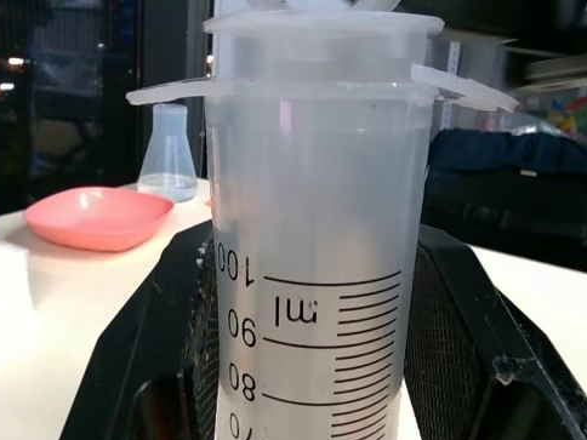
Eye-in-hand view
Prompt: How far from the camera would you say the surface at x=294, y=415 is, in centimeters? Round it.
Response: About 8 cm.

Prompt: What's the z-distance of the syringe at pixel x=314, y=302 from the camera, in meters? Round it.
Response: About 0.07 m.

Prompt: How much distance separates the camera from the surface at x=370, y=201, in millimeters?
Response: About 71 mm.

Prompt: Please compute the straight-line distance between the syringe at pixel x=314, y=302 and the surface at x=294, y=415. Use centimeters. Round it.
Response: About 2 cm.

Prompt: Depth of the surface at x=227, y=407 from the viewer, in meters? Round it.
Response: About 0.09 m.

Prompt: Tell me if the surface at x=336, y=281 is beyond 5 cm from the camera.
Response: Yes.

